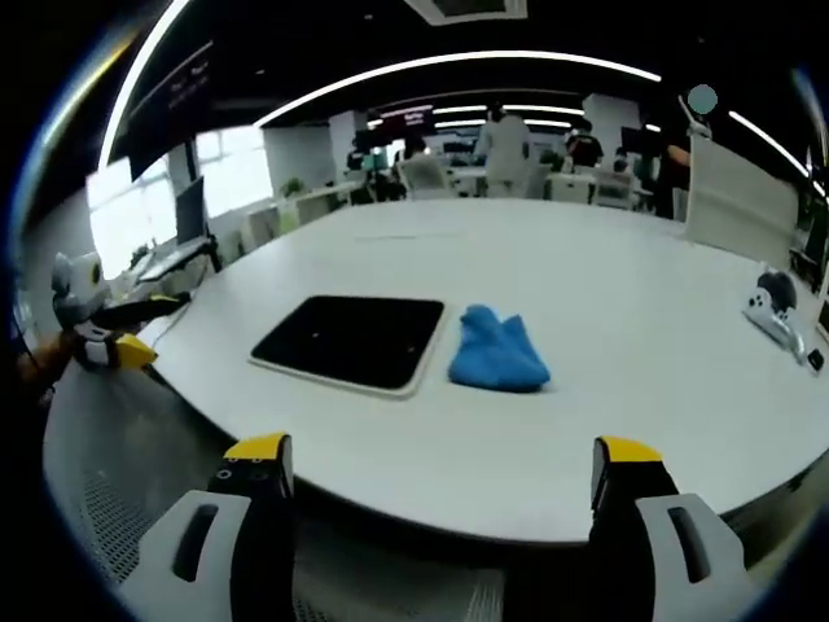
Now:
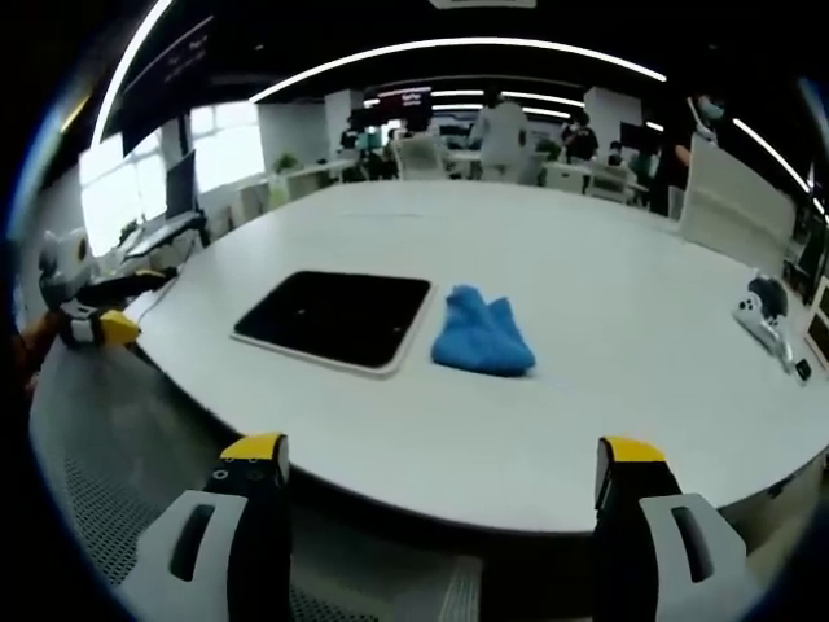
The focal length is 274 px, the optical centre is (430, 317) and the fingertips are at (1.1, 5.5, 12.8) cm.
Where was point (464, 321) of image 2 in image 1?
[479, 340]
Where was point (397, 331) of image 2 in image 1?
[411, 351]
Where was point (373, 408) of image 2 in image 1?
[393, 429]
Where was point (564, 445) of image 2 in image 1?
[579, 456]
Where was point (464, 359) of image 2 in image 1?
[480, 378]
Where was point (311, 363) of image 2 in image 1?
[330, 387]
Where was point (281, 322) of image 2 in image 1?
[298, 346]
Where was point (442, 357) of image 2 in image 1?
[459, 376]
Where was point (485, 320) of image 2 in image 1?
[499, 338]
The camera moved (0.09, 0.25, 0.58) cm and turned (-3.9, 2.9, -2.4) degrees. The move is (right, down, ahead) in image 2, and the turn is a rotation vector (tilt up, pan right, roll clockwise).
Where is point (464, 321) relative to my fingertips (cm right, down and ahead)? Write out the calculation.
Match in image 1: (479, 340)
Lens distortion: small
Corrected for the turn = (479, 340) rotated by (3.9, -2.9, 2.4) degrees = (464, 323)
Shift in y = 323 - 321 = 2 px, too small to triangulate
Estimated depth ≈ 26.6 cm
Right of the camera = (x - centre x) · depth / focal length = (464 - 430) · 26.6 / 274 = 3.3 cm
Down from the camera = (y - centre y) · depth / focal length = (321 - 317) · 26.6 / 274 = 0.4 cm
Offset = (right, down, depth) - fingertips = (3.3, 0.4, 26.6) - (1.1, 5.5, 12.8) = (2.2, -5.1, 13.8) cm
If I closed now, would that point be between the fingertips? no
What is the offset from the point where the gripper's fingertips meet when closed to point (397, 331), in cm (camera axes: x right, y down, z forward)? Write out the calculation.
Match in image 1: (411, 351)
Lens distortion: small
Corrected for the turn = (411, 351) rotated by (3.9, -2.9, 2.4) degrees = (396, 331)
Shift in x = 396 - 397 = -1 px, too small to triangulate
Estimated depth ≈ 26.9 cm
Right of the camera = (x - centre x) · depth / focal length = (397 - 430) · 26.9 / 274 = -3.2 cm
Down from the camera = (y - centre y) · depth / focal length = (331 - 317) · 26.9 / 274 = 1.4 cm
Offset = (right, down, depth) - fingertips = (-3.2, 1.4, 26.9) - (1.1, 5.5, 12.8) = (-4.3, -4.1, 14.1) cm
If I closed now, would that point be between the fingertips? no
